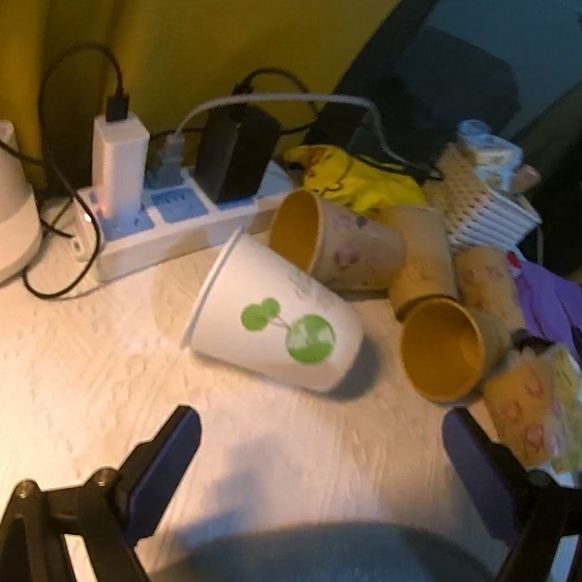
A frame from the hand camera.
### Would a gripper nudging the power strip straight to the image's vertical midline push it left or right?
right

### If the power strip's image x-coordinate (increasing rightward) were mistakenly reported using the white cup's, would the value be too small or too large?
too large

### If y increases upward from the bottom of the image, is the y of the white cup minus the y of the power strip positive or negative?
negative

